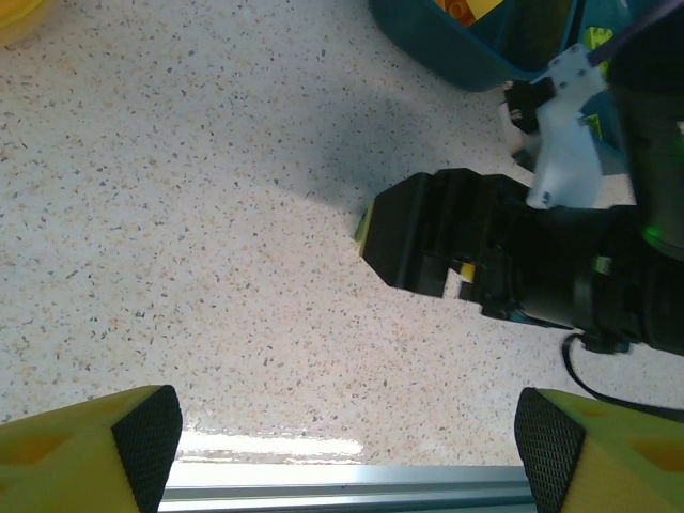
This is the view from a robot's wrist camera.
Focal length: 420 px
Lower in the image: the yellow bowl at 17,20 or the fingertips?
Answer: the fingertips
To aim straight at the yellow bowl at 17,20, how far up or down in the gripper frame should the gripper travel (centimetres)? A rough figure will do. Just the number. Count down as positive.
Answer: -8
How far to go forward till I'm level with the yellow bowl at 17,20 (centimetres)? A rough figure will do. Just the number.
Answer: 14
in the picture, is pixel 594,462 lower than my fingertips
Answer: yes
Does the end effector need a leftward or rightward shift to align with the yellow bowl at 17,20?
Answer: left
